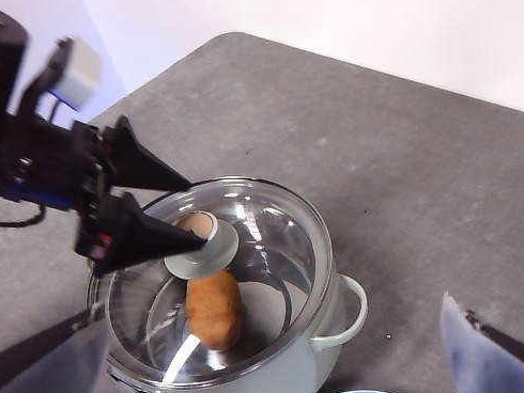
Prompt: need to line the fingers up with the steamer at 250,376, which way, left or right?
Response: left

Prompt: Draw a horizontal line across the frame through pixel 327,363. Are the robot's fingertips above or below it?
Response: above

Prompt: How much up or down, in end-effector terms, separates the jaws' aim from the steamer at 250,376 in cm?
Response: down 18.9

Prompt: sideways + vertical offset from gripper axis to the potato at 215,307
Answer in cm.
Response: left 6.1 and down 17.1

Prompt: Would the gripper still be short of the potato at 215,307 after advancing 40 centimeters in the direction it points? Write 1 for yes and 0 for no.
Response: 0

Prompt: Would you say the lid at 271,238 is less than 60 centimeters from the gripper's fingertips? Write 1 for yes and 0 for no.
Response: 1

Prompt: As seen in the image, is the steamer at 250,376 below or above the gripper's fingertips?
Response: below

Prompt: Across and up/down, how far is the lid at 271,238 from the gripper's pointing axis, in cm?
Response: left 0.8 and down 13.6

